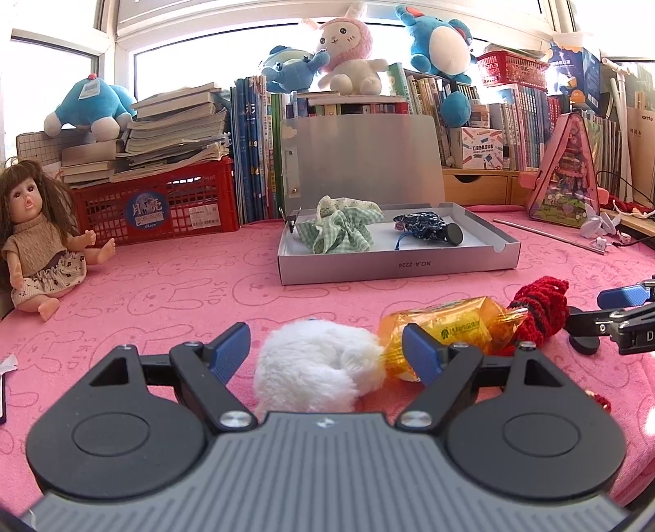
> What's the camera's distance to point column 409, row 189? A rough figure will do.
58cm
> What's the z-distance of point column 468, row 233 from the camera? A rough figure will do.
47cm
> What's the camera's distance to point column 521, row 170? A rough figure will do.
64cm
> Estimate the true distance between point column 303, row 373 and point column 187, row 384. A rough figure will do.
9cm
